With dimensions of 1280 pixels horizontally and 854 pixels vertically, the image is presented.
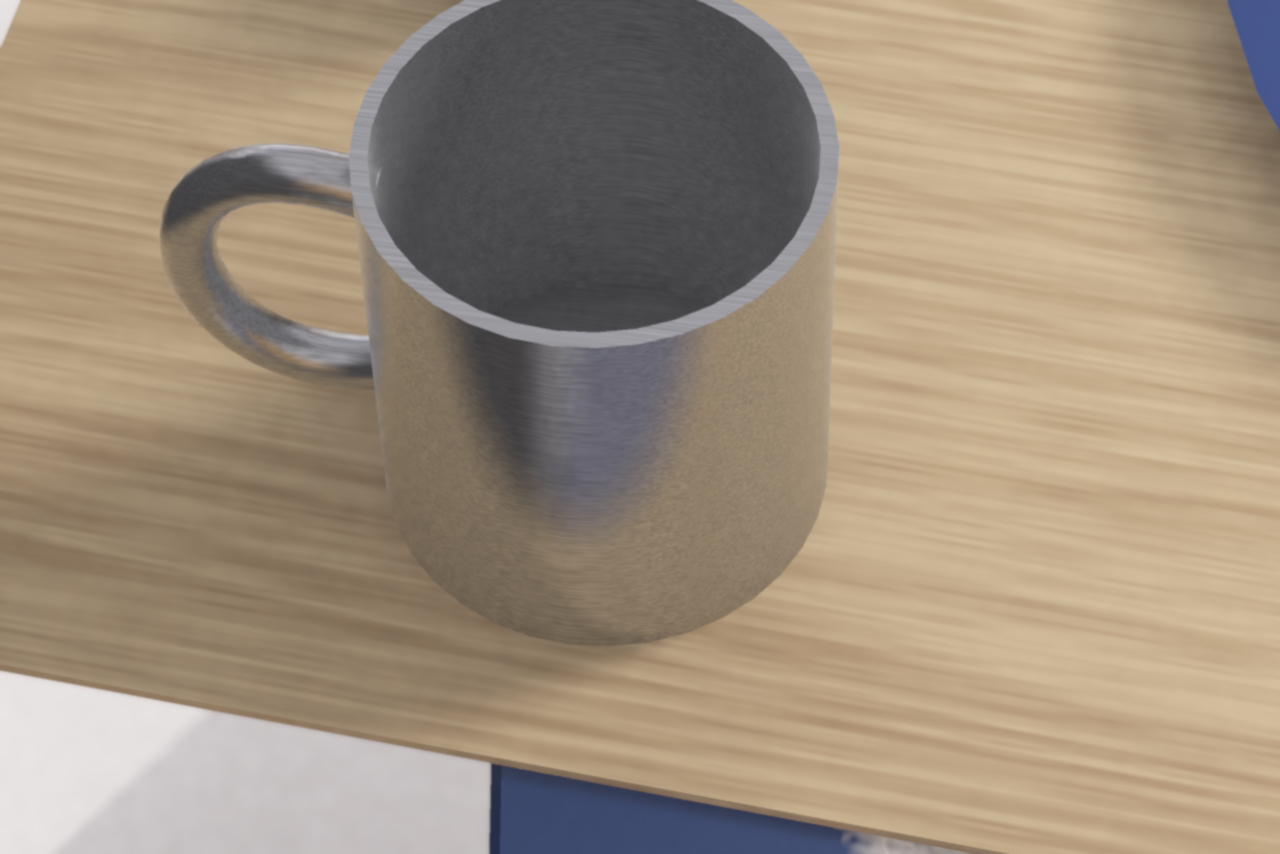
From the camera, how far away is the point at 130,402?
2.394 feet

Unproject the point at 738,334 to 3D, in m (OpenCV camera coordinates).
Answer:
(0.016, -0.015, 0.637)

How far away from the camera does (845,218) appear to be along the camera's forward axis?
752 mm

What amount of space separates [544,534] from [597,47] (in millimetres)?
84

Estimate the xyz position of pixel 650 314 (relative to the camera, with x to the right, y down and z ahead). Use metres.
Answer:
(0.002, -0.021, 0.734)

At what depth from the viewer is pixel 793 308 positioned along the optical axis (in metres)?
0.646

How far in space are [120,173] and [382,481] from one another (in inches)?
3.49

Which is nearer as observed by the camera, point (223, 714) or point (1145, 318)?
point (1145, 318)

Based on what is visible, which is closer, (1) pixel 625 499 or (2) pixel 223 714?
(1) pixel 625 499

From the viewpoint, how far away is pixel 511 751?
2.248ft

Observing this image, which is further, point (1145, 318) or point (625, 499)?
point (1145, 318)

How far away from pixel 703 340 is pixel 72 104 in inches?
7.43

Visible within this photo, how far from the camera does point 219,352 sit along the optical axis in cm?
73.6

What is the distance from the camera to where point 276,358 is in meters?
0.704

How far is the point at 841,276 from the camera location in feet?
2.440

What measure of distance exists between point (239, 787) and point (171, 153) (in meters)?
0.986

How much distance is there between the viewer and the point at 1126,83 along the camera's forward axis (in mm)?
770

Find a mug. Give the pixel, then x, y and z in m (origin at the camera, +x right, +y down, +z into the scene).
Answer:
(573, 231), at (-0.012, -0.035, 0.725)
